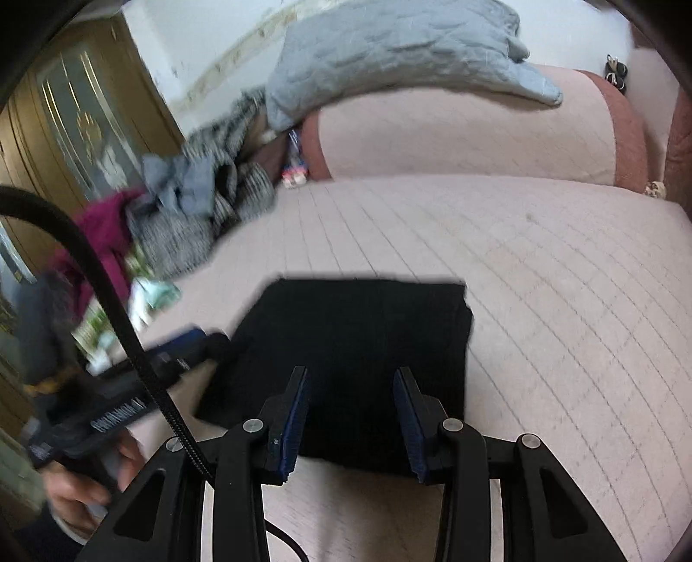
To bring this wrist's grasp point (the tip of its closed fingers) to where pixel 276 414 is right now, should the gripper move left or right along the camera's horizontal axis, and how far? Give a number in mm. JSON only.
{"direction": "left", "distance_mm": 25}

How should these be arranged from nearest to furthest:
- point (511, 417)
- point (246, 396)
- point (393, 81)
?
point (511, 417) < point (246, 396) < point (393, 81)

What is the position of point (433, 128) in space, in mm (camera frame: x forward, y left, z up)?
(400, -164, 334)

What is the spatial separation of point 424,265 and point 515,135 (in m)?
0.335

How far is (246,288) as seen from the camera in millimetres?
359

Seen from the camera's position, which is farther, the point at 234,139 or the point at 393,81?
the point at 234,139

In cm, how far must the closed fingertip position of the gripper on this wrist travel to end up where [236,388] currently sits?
11.0

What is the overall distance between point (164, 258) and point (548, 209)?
0.712m

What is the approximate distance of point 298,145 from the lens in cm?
61.2

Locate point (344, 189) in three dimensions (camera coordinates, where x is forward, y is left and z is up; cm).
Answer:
(50.3, 0.3, 23.5)

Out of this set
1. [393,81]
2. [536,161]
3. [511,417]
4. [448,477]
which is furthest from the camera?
[393,81]

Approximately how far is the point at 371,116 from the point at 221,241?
423mm

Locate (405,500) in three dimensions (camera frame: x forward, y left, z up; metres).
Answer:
(0.132, -0.037, -0.121)

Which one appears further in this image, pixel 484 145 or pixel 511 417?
pixel 484 145

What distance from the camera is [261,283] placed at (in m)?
0.356

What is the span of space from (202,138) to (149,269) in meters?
0.383

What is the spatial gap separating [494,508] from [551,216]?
327 mm

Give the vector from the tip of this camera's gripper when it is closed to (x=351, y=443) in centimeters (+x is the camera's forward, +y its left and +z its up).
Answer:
(0.3, -0.2, -3.8)

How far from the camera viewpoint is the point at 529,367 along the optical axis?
6.28 inches

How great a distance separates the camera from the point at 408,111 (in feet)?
1.334

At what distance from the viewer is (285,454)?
6.6 centimetres

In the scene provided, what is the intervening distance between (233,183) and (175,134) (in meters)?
0.927

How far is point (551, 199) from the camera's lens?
0.276 m

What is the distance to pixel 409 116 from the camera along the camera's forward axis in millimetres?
411

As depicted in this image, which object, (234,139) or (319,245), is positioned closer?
(319,245)

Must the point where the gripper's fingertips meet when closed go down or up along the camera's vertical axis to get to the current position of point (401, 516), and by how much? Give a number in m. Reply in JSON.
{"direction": "down", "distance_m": 0.094}

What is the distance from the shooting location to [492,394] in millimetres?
159
